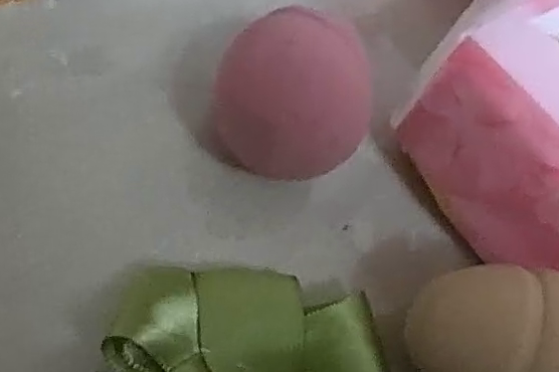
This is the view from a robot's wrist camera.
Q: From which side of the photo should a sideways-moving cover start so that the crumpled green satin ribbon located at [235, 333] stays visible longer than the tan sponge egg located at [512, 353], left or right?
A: Right.
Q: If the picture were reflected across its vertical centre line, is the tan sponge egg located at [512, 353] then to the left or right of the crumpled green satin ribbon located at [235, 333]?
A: Left.
